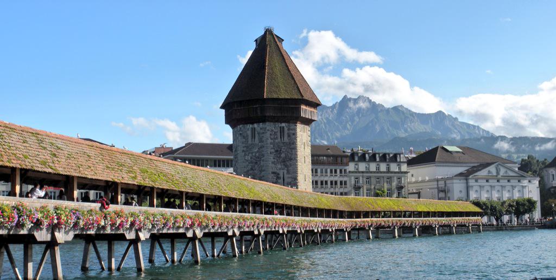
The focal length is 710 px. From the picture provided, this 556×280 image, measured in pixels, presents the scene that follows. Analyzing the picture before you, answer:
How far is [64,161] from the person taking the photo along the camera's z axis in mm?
24547

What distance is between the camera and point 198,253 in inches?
1364

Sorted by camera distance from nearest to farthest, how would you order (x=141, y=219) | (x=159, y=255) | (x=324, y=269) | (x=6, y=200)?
1. (x=6, y=200)
2. (x=141, y=219)
3. (x=324, y=269)
4. (x=159, y=255)

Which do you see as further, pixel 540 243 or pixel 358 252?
pixel 540 243

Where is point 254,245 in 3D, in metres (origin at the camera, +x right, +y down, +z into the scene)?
(-1.83, 8.33, 56.47)

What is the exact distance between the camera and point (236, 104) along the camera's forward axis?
69.4m

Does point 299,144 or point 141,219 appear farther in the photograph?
point 299,144

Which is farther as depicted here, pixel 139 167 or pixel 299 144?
pixel 299 144

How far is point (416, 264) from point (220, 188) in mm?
11305

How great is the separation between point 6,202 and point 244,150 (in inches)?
1911

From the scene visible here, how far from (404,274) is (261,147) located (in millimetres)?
35530

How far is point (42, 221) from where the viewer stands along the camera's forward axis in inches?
835

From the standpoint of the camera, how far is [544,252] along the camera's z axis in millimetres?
49000

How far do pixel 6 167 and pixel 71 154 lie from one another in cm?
437

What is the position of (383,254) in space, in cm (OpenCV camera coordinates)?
(690, 752, 4688)

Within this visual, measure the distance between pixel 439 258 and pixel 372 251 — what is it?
8220 millimetres

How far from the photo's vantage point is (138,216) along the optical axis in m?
27.1

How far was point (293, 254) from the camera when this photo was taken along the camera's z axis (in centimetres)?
4472

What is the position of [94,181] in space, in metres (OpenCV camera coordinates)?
(-7.26, 1.64, 28.30)

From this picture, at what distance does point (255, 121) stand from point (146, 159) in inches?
1434

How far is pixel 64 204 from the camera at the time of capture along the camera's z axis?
22.8m

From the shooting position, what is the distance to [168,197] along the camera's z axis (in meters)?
40.6

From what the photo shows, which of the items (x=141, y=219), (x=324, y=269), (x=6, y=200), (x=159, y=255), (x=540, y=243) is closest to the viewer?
(x=6, y=200)
